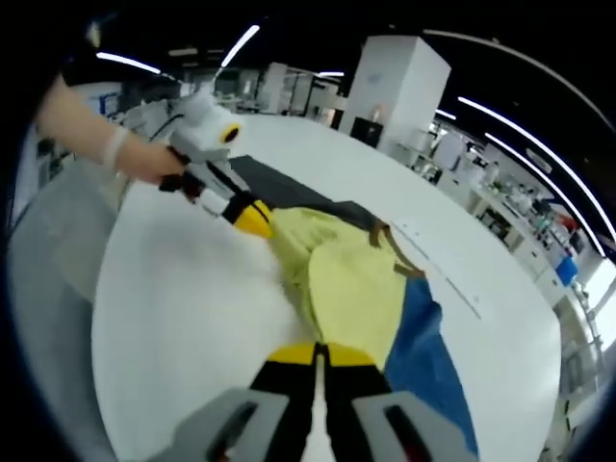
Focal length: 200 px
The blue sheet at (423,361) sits 19.7 cm from the camera.
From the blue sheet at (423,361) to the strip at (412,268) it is 17.3 cm.
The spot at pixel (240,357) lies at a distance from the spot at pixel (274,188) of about 35.4 cm.
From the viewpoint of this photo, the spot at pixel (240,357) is 16.5 cm away.
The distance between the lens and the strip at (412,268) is 33.0 cm.
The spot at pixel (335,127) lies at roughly 304.0 cm from the camera.
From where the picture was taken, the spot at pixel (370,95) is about 222.3 cm away.
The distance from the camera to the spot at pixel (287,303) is 22.6 cm.
